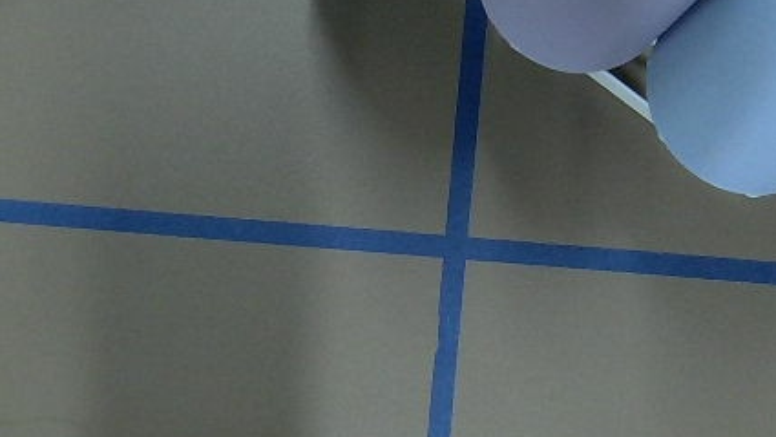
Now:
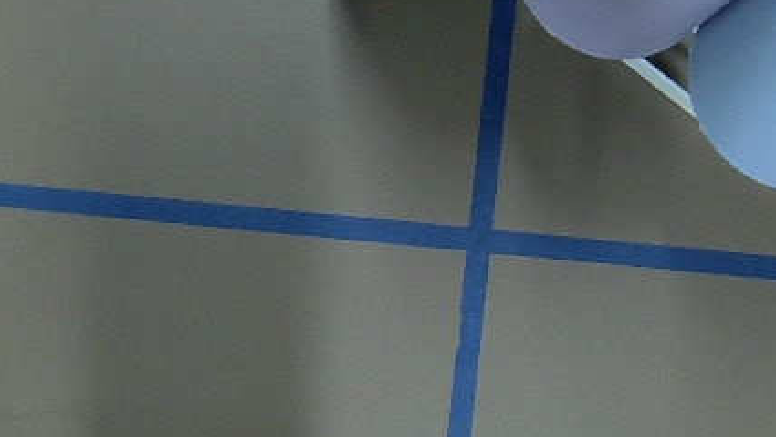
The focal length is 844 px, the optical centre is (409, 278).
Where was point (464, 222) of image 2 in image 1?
[441, 230]
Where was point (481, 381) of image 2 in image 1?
[459, 382]
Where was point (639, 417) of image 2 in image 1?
[612, 416]
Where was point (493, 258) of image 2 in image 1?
[469, 265]
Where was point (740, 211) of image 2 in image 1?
[704, 216]
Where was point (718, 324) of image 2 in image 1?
[686, 325]
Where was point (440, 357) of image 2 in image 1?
[420, 360]
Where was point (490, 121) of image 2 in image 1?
[464, 134]
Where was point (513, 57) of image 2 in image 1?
[486, 73]
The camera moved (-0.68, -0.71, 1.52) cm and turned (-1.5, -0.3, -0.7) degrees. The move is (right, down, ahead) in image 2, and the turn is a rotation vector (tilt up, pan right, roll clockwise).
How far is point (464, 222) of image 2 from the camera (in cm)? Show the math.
In image 1: (441, 230)
Lens distortion: small
Without the rotation = (441, 230) rotated by (1.5, 0.3, 0.7) degrees = (446, 208)
Disparity in x = 446 - 464 = -18 px
Pixels from centre = 446 - 409 = 37 px
Depth = (focal length · move right - pixels from centre · move ahead) / disparity = (844 · (-0.68) - 37 · 1.52) / (-18) = (-573.92 - 56.24) / (-18) = -630.16 / (-18) = 35.0 cm
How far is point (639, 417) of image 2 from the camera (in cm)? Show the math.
In image 1: (612, 416)
Lens distortion: small
Without the rotation = (612, 416) rotated by (1.5, 0.3, 0.7) degrees = (614, 396)
Disparity in x = 614 - 639 = -25 px
Pixels from centre = 614 - 409 = 205 px
Depth = (focal length · move right - pixels from centre · move ahead) / disparity = (844 · (-0.68) - 205 · 1.52) / (-25) = (-573.92 - 311.6) / (-25) = -885.52 / (-25) = 35.4 cm
